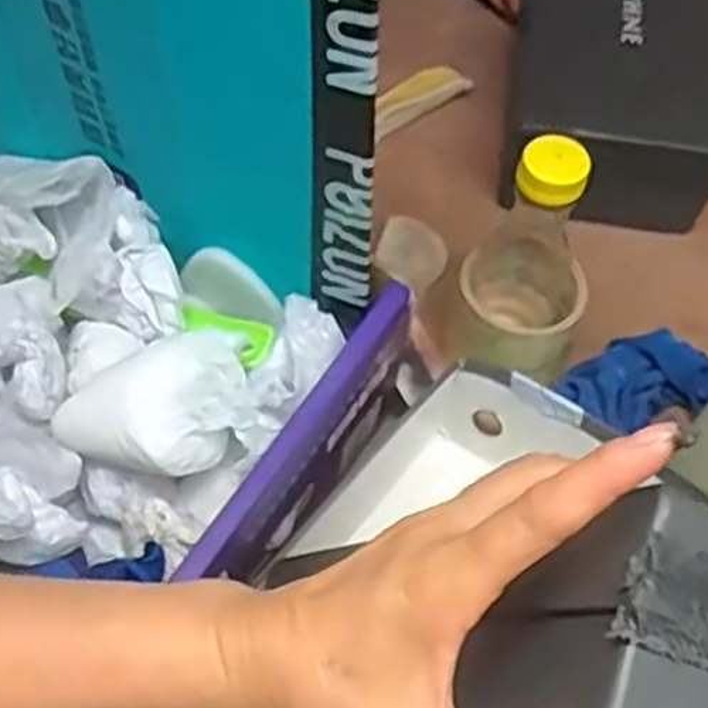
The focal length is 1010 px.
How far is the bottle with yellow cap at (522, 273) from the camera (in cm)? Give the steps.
Edges: (574, 138), (482, 365)
Actual size ≈ 16.5 cm
Size in the image = sqrt((574 - 482)^2 + (365 - 138)^2) = 245 px
Distance from the camera = focal length * actual size / size in the image = 1010 * 16.5 / 245 = 68.0 cm
